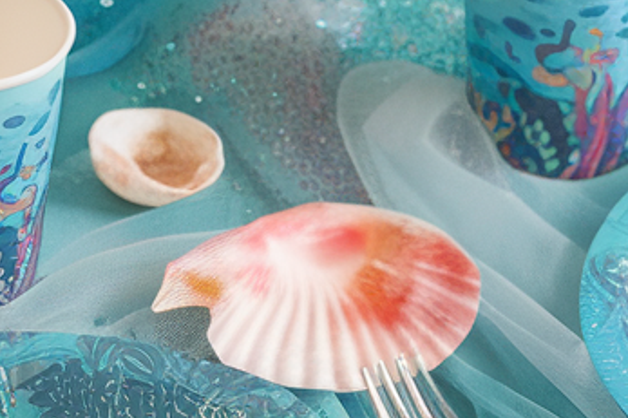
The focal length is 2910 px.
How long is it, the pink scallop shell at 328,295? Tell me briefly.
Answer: Taking its longest dimension, the pink scallop shell at 328,295 measures about 9.5 centimetres.
